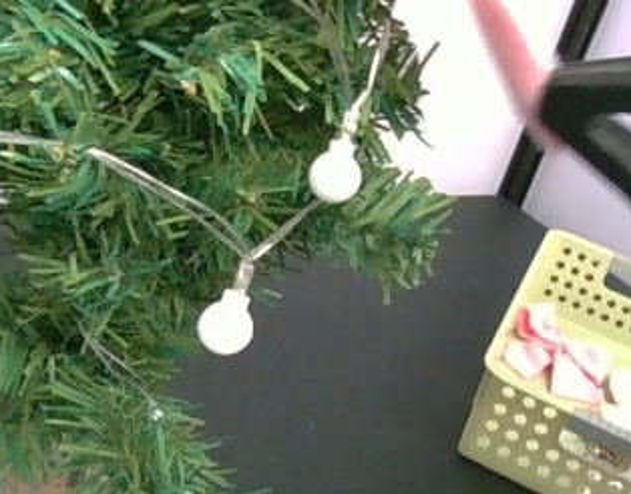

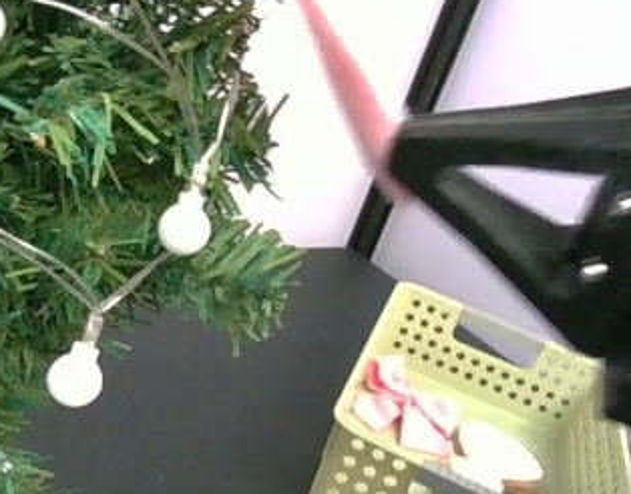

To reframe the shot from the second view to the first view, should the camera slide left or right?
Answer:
left
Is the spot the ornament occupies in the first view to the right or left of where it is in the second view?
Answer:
right
